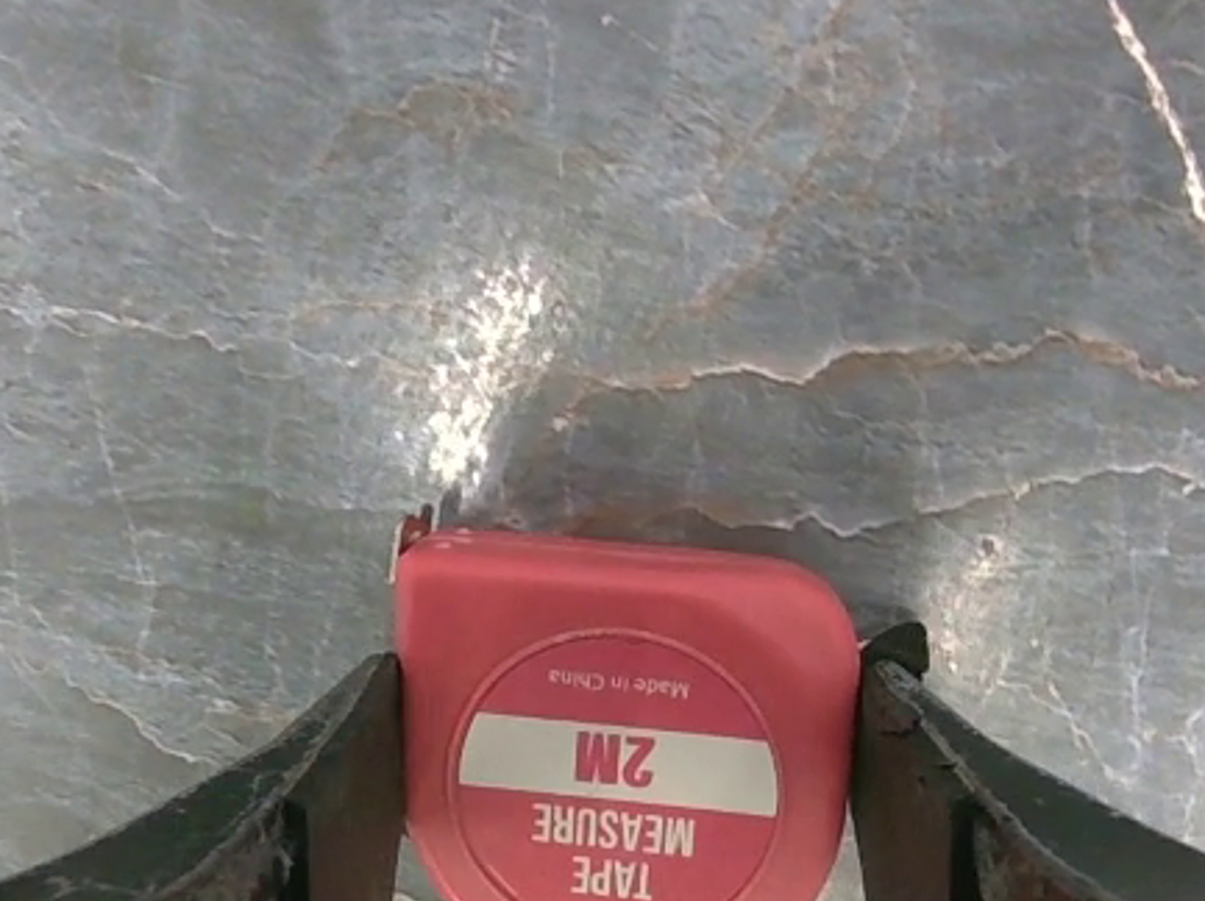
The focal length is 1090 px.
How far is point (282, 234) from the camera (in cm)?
14.7
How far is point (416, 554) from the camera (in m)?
0.136
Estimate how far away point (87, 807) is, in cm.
16.8
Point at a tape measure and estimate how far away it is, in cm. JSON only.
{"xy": [630, 713], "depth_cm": 13.5}
